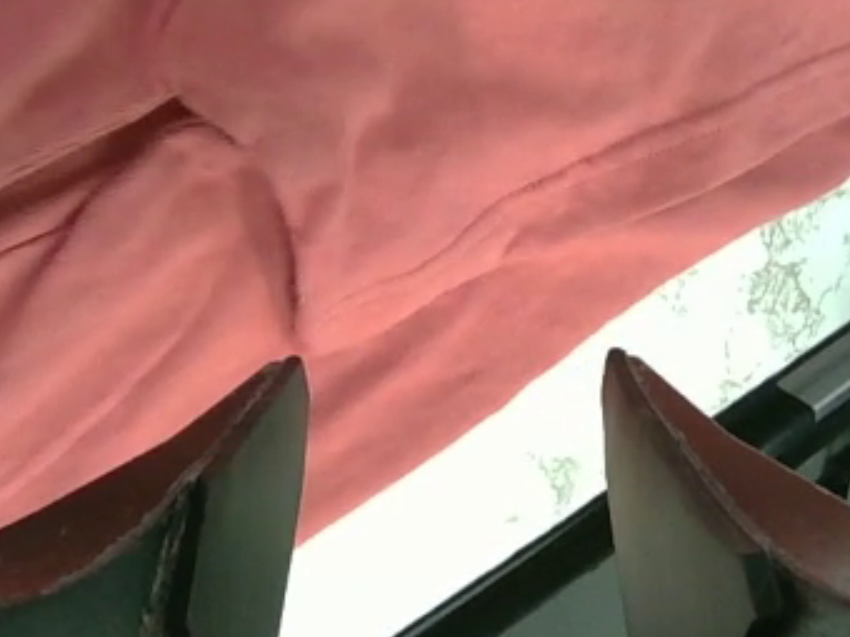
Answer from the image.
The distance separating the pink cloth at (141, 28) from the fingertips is 8 cm.
